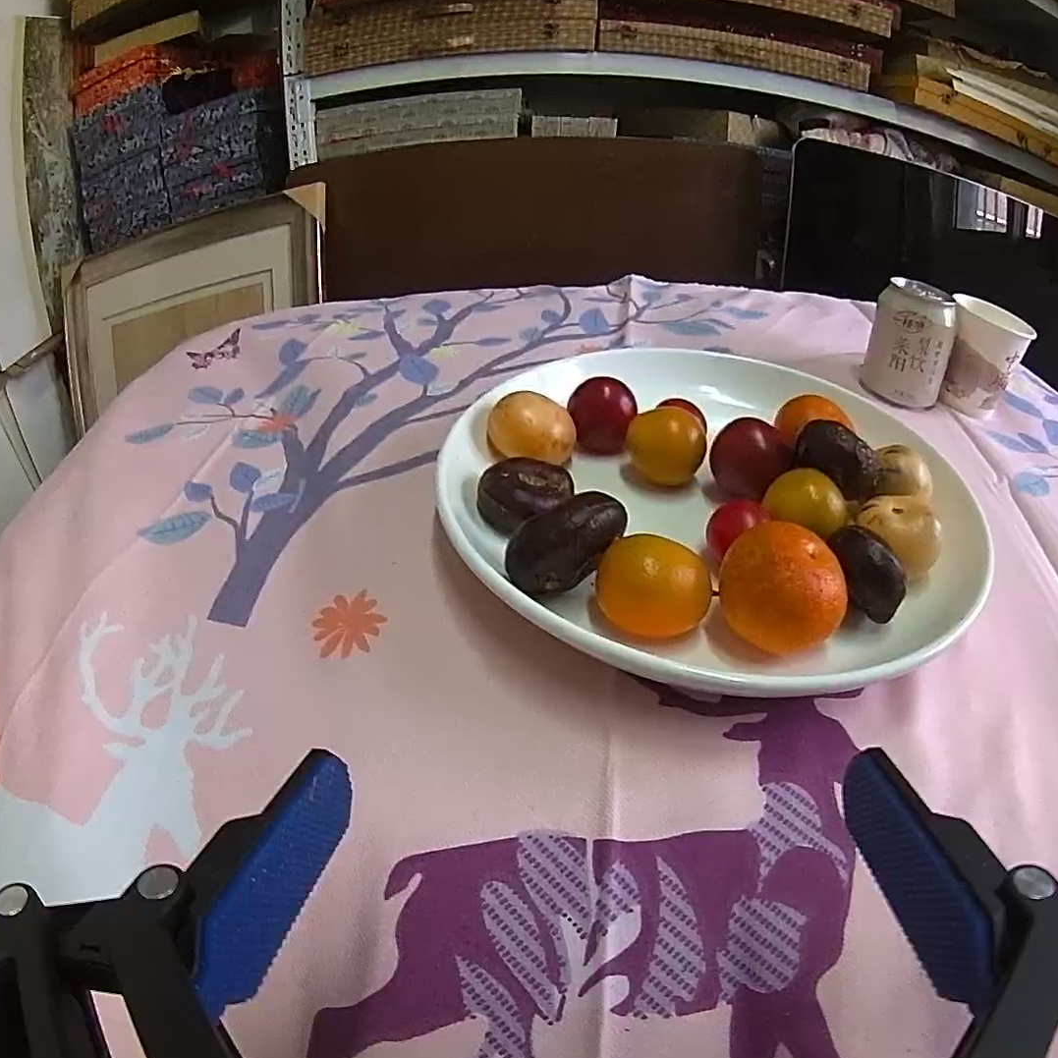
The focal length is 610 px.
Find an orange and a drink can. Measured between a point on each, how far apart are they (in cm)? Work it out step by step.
Orange: at (781, 582), depth: about 19.1 cm
Drink can: at (912, 328), depth: about 35.8 cm
Gap across the image: about 24.5 cm
Depth gap = 35.8 - 19.1 = 16.7 cm
Distance = sqrt(gap across the image^2 + depth gap^2) = sqrt(24.5^2 + 16.7^2) = 29.7 cm
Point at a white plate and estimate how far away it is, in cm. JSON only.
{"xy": [727, 386], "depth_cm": 35.0}
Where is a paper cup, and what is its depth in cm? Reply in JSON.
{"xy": [994, 337], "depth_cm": 34.6}
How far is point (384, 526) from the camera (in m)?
0.270
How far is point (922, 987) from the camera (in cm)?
13.3
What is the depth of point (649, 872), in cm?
16.5
